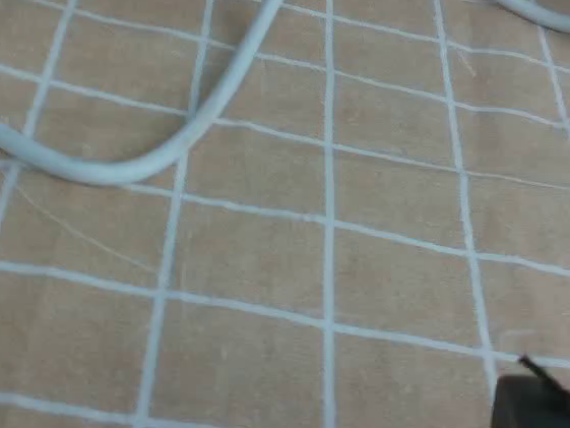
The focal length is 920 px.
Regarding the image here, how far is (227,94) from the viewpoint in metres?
0.318

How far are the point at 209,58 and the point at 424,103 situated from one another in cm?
8.1

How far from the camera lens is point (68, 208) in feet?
0.881

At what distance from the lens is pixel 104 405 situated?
0.742 feet

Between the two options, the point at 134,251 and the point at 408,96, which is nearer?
the point at 134,251

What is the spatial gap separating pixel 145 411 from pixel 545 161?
179mm

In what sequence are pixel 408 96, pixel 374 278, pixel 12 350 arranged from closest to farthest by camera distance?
1. pixel 12 350
2. pixel 374 278
3. pixel 408 96

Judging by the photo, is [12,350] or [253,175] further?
[253,175]

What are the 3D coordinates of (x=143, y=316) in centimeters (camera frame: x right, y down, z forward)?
(-3.8, 2.8, 24.7)

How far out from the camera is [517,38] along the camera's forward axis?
39.0 centimetres

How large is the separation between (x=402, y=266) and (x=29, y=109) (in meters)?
0.130

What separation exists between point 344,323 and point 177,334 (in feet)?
0.158

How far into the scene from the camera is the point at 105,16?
1.121ft

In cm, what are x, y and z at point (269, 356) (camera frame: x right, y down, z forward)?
(-0.4, 3.8, 24.7)

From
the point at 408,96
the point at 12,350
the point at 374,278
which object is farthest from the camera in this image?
the point at 408,96

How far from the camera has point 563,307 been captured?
0.925 feet

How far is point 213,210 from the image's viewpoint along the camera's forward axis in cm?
28.0

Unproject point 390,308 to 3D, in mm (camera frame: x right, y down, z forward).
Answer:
(31, 28, 268)

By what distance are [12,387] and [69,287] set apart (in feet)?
0.113

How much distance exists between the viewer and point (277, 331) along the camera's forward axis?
0.830ft

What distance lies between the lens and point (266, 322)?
0.834 ft

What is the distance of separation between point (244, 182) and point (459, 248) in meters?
0.071

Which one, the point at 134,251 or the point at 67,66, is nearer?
the point at 134,251
